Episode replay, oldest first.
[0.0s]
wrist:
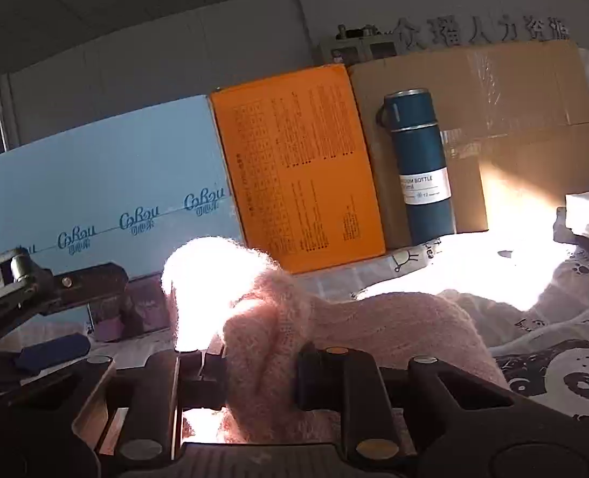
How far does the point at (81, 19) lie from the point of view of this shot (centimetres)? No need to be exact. 299cm.
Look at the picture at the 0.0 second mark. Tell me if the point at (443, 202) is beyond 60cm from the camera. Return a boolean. False
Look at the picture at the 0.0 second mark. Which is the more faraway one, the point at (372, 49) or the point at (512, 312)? The point at (372, 49).
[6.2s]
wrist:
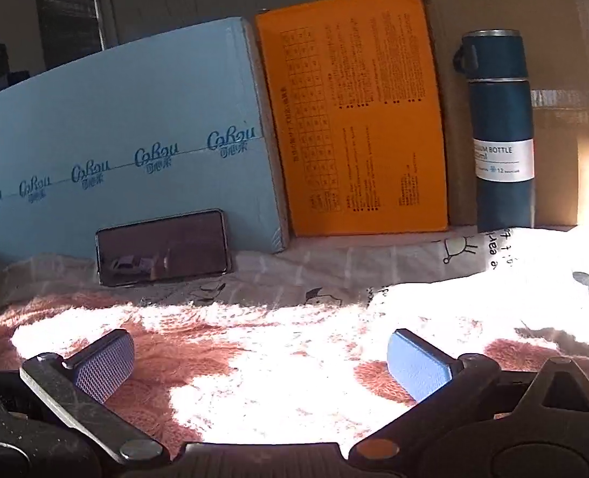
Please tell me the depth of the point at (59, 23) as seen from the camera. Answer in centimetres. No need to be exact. 292cm.
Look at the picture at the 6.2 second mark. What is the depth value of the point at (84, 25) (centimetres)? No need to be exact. 331cm.
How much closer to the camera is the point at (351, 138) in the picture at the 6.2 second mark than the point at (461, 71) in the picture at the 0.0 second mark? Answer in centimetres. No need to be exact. 7cm.
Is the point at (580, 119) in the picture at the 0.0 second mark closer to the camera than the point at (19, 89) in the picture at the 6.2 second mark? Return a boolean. False
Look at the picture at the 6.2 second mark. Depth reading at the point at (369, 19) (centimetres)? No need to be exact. 39cm.
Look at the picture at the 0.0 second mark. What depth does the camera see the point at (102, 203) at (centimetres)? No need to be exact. 46cm.
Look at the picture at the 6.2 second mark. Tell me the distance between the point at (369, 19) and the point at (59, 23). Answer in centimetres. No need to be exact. 384cm.
